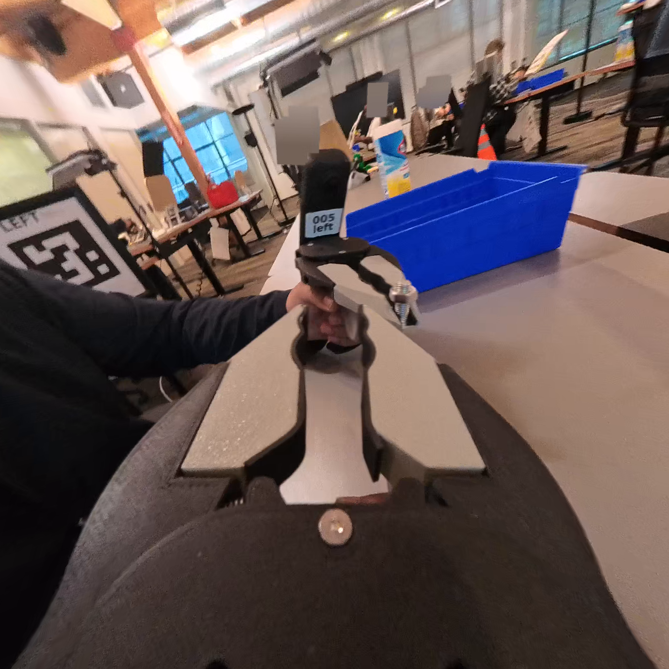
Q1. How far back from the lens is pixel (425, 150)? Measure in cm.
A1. 340.5cm.

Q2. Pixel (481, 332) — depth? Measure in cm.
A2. 31.6cm.

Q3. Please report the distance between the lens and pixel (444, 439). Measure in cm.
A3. 7.0cm.

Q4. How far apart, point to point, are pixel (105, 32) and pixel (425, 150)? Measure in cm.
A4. 425.5cm.

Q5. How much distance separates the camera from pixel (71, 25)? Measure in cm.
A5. 344.3cm.

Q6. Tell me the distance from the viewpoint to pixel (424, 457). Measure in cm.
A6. 6.5cm.

